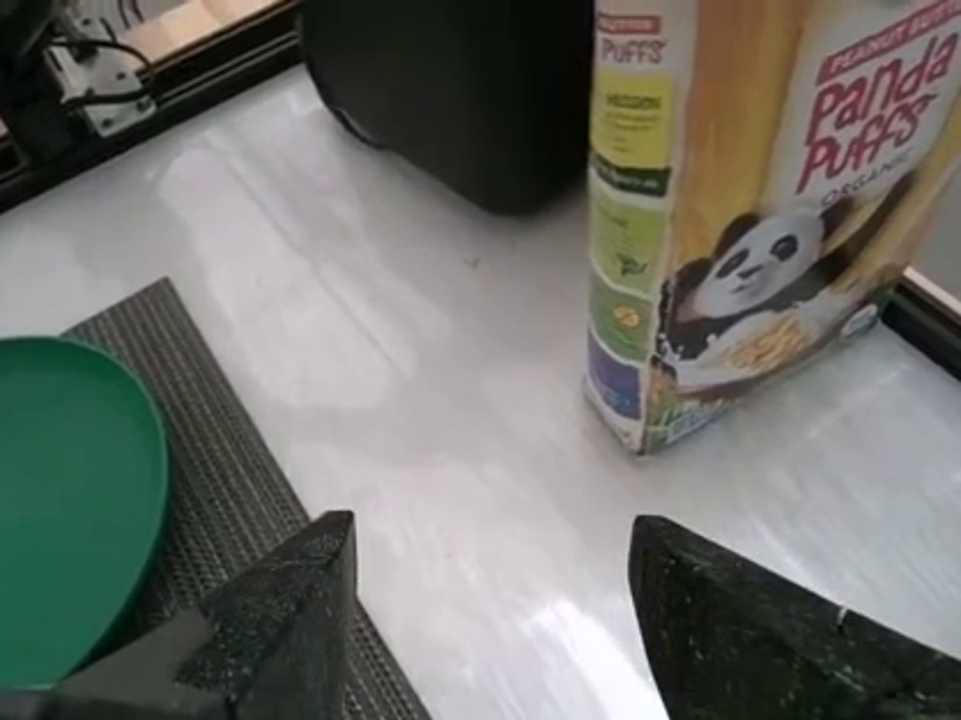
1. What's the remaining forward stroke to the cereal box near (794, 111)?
6.5 inches
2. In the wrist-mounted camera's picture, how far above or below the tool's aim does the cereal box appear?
up by 2.6 inches
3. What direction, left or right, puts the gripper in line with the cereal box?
right
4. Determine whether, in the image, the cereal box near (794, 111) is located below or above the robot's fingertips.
above
